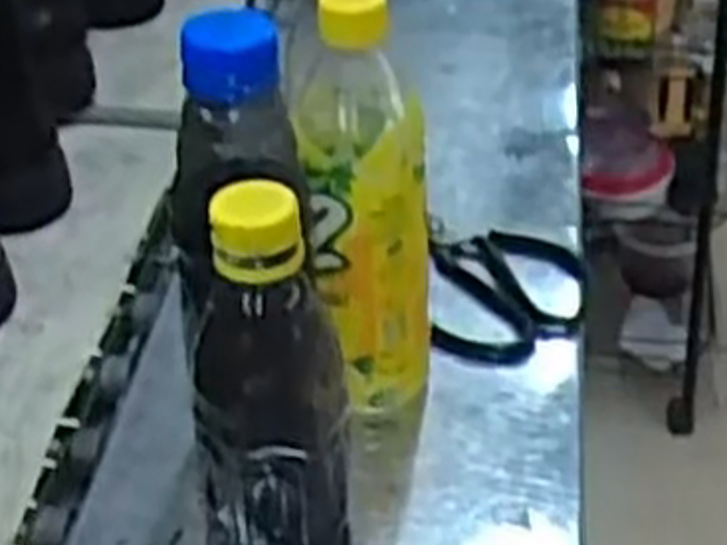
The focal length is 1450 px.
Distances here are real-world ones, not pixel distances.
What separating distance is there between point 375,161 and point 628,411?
115.3cm

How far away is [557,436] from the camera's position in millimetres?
695

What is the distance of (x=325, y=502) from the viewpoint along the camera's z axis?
1.783 feet

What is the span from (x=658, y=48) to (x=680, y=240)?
0.966 ft

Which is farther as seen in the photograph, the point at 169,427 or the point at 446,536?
the point at 169,427

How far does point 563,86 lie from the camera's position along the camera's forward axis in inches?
39.12

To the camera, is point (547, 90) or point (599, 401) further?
point (599, 401)

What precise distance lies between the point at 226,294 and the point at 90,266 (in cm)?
40.4

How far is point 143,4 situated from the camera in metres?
1.15

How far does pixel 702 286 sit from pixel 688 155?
5.82 inches

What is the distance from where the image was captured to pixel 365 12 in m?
0.62

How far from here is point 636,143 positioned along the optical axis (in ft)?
5.19

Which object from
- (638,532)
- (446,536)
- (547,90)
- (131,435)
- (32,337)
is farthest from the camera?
(638,532)

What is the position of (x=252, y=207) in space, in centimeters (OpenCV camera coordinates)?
(-3.7, -2.2, 48.1)

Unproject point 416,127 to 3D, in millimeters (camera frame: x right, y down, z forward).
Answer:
(24, -65, 650)

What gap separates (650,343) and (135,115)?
84.6cm

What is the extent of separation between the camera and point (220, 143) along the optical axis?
60.2 centimetres

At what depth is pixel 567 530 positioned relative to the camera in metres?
0.66

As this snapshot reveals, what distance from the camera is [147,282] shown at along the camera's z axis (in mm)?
861

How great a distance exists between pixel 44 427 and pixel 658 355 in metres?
1.08

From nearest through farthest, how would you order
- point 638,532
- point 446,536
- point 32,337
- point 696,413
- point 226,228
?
point 226,228, point 446,536, point 32,337, point 638,532, point 696,413

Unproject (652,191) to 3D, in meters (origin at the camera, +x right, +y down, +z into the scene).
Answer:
(0.317, -0.089, 1.589)

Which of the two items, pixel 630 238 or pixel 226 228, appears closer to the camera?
pixel 226 228
